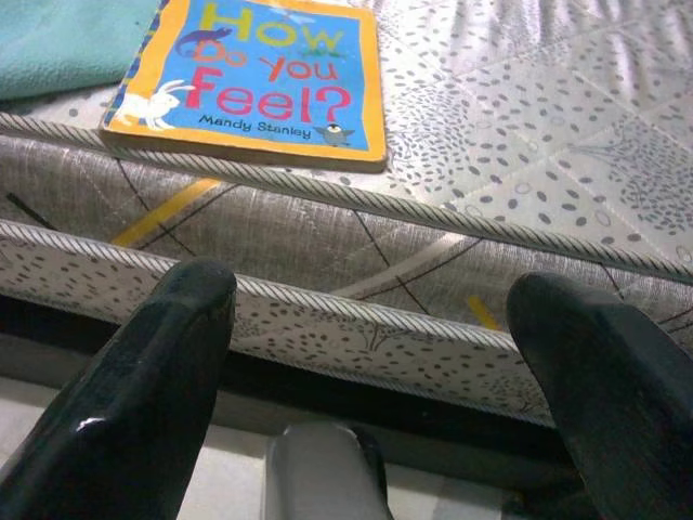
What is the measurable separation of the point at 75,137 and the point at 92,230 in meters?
0.062

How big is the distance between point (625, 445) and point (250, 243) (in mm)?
241

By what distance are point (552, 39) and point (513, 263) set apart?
25.4 cm

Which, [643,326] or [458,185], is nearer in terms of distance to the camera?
[643,326]

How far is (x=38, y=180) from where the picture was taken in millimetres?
283

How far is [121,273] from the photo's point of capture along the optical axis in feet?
1.062

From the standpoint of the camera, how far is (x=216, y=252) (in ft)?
0.953

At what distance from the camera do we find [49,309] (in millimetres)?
426

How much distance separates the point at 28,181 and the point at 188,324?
287 mm

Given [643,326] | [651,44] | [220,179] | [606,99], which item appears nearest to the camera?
[643,326]

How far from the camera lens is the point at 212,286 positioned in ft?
0.275

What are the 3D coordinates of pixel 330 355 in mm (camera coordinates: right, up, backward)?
(-13, -82, -375)

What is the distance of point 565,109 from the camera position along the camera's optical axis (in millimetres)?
332

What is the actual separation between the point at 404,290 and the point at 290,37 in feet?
0.724

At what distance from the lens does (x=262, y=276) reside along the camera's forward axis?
294mm

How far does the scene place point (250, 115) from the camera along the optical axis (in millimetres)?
285

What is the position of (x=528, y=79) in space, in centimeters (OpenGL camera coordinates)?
(14.7, 14.5, -35.2)

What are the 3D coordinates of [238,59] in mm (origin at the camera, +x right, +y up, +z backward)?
(-78, 145, -319)

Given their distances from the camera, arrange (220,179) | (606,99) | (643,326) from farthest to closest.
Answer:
(606,99) → (220,179) → (643,326)

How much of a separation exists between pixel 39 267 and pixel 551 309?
38.8 centimetres

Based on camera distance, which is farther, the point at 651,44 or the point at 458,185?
the point at 651,44

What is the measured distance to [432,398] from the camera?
0.412m
